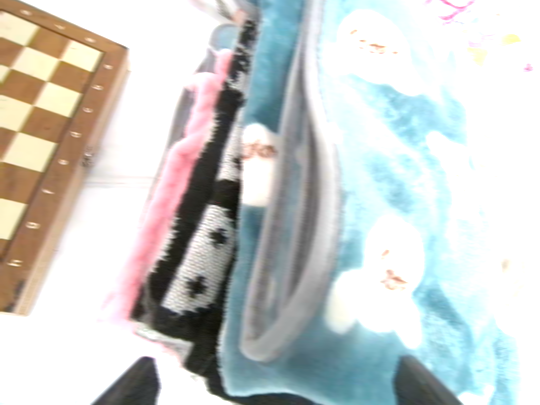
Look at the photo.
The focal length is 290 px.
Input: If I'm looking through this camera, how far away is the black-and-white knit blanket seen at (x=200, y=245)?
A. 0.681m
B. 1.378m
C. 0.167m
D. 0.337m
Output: C.
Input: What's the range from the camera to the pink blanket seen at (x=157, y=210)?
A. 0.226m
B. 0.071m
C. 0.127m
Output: A.
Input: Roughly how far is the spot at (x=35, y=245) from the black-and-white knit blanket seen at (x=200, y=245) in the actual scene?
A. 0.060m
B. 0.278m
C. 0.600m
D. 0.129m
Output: D.
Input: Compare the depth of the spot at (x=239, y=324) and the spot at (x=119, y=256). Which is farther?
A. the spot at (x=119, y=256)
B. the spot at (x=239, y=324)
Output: A.
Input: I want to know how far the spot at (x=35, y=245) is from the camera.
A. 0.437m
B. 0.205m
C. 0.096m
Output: B.
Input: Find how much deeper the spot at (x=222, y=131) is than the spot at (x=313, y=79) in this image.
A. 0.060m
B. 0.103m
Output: A.
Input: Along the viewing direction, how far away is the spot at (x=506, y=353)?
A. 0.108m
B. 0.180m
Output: B.
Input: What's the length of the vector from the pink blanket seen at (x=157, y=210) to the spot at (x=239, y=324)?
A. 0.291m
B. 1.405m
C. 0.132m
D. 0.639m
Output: C.
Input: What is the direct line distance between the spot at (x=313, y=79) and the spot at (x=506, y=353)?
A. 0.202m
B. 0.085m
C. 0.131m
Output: A.
